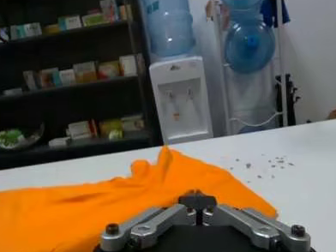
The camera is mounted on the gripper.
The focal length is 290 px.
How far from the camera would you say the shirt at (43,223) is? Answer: ~16.5 in.
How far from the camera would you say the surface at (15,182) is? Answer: ~23.9 in.
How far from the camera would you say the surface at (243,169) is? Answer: ~18.6 in.
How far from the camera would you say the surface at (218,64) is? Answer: ~71.8 in.
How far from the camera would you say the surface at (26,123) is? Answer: ~82.1 in.
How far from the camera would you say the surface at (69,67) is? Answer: ~76.6 in.
